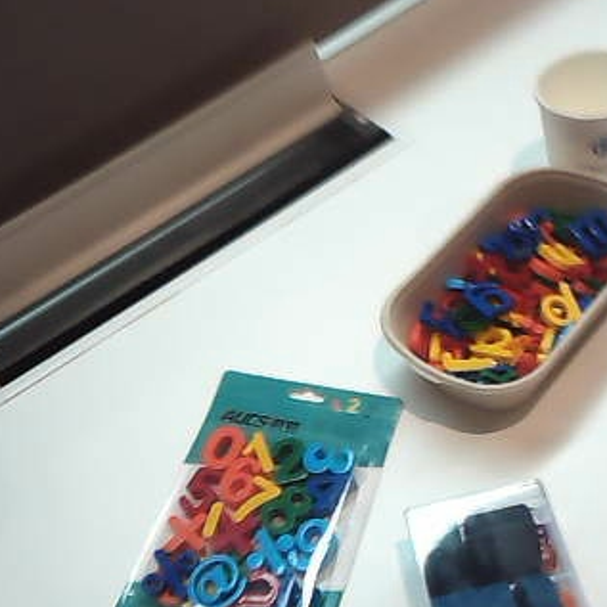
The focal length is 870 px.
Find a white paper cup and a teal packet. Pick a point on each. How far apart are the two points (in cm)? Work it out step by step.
White paper cup: at (592, 94), depth ≈ 60.1 cm
Teal packet: at (257, 531), depth ≈ 51.1 cm
Gap in the image plane ≈ 35.9 cm
Depth gap = 60.1 − 51.1 = 9.0 cm
Straight-line distance = √(gap in the image plane² + depth gap²) = √(35.9² + 9.0²) = 37.0 cm
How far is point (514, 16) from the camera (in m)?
0.79
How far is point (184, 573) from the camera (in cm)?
50.4
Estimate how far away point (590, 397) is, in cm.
53.0
